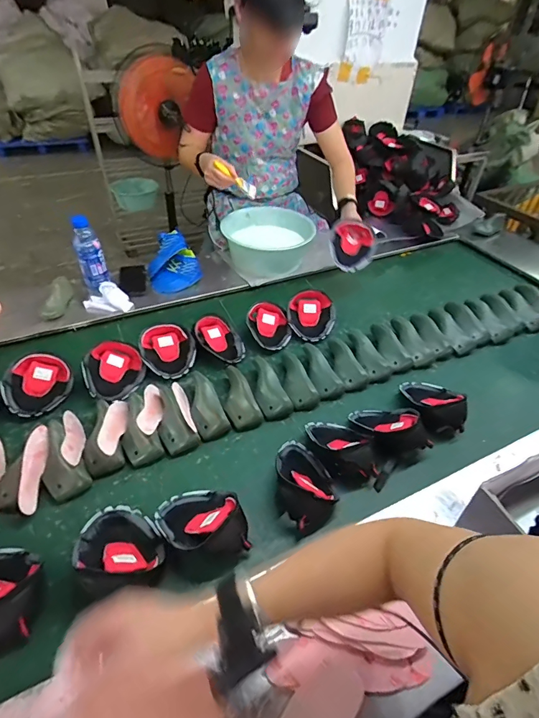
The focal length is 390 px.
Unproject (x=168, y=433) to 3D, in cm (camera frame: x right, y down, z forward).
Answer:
(-20.7, 15.3, 79.4)

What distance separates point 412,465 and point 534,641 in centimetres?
57.9

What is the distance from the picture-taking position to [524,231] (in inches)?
82.13

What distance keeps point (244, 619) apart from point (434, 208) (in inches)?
74.87

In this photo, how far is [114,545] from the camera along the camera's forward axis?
0.631 m

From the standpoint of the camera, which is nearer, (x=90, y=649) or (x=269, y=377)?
(x=90, y=649)

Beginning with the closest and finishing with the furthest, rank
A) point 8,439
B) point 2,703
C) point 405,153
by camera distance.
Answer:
point 2,703 < point 8,439 < point 405,153

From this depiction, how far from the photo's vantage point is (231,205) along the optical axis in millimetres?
1410

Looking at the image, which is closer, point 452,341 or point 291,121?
point 452,341

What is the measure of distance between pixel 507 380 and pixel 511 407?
0.081 metres

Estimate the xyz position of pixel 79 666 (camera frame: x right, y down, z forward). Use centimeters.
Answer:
(-19.2, 31.0, 38.9)

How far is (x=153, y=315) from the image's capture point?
3.756 ft

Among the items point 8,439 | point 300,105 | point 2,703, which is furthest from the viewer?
point 300,105

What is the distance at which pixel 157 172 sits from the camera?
7.438ft

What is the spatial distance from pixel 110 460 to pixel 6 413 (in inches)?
10.84

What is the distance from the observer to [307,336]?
1099mm

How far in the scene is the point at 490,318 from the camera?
120.0 centimetres

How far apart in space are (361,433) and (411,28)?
185.5 cm

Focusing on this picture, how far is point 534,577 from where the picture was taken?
261 mm

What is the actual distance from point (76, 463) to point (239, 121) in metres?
1.088

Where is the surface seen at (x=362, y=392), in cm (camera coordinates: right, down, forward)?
(23.1, 8.3, 95.6)

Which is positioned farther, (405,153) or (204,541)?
(405,153)

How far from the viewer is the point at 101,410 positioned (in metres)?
0.812
